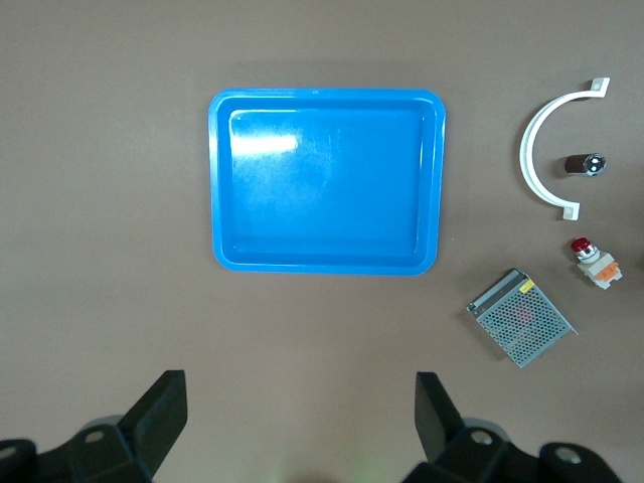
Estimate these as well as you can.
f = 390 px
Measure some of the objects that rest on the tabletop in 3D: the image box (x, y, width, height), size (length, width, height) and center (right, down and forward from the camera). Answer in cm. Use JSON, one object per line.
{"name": "black cylinder", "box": [565, 153, 41, 23], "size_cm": [3.5, 2.8, 4.9], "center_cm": [36.9, -10.9, 54.7]}
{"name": "white curved handle", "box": [519, 77, 91, 143], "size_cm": [19.5, 9.9, 2.4], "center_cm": [33.5, -13.4, 55.7]}
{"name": "metal power supply", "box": [467, 269, 109, 98], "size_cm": [12.5, 10.0, 3.8], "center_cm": [30.1, 11.5, 59.8]}
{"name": "blue plastic tray", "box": [208, 89, 237, 187], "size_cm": [33.4, 26.2, 2.6], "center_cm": [0.4, -8.4, 58.0]}

